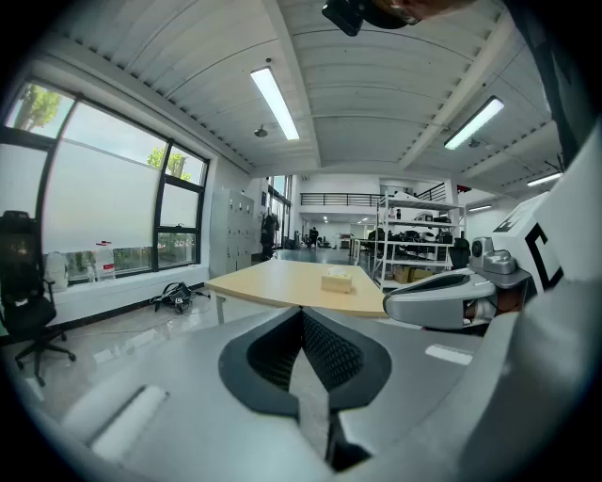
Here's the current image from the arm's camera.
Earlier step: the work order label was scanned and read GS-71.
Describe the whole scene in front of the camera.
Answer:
A robot gripper with dark, textured fingers faces a light wood-coloured table with a small box on it, in a large white room. Windows and an office chair are on the left, and a metal shelving rack stands further back on the right. Long bright lights hang from the ceiling.
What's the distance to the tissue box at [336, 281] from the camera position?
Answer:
0.71 m
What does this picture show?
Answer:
It shows a wide-angle view from a robot's gripper of a pale table in a bright, workshop-like room with shelves and windows.
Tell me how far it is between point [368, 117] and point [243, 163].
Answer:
2.74 m
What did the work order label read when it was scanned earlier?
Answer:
The work order label read GS-71.
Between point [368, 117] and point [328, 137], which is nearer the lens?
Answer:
point [368, 117]
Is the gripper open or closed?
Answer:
Mostly closed, tips together
